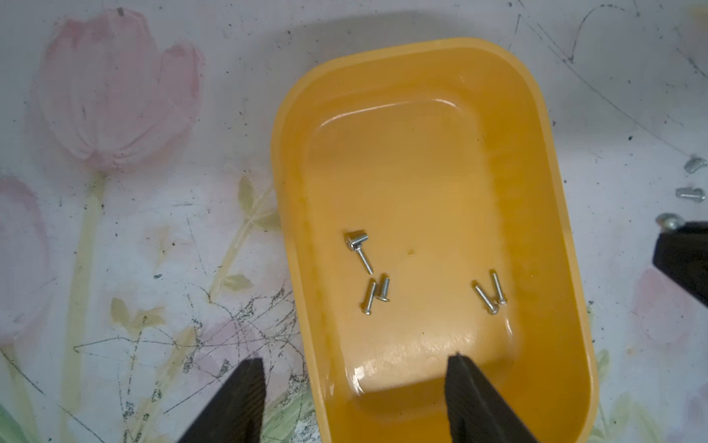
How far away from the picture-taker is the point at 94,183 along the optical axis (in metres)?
0.24

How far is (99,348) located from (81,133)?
0.14 metres

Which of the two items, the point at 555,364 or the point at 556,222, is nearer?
the point at 556,222

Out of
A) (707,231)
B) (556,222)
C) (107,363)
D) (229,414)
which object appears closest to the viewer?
(229,414)

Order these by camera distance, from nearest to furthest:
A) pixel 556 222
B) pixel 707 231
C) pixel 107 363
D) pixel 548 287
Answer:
1. pixel 707 231
2. pixel 556 222
3. pixel 548 287
4. pixel 107 363

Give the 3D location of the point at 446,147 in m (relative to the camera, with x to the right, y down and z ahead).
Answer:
(0.070, -0.053, 0.254)

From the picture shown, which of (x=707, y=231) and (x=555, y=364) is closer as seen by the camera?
(x=707, y=231)

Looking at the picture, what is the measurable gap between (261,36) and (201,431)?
0.24m

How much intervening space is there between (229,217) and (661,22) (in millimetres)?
379

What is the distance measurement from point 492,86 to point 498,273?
0.426 ft

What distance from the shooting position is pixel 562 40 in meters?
0.26

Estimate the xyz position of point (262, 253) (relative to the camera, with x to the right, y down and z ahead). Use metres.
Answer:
(-0.066, 0.020, 0.250)

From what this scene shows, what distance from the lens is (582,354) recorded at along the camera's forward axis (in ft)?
0.68

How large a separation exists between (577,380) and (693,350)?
159 millimetres

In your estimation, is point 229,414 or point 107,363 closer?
point 229,414

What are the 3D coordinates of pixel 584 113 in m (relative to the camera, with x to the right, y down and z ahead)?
(0.186, -0.082, 0.266)

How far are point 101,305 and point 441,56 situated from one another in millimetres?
274

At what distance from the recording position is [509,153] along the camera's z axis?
23.3cm

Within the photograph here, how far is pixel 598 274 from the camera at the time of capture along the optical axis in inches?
10.81

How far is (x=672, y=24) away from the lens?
0.880 feet

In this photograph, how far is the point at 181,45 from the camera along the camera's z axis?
23.6 centimetres

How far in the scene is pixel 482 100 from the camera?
0.774ft

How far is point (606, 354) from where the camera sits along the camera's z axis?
0.28 m
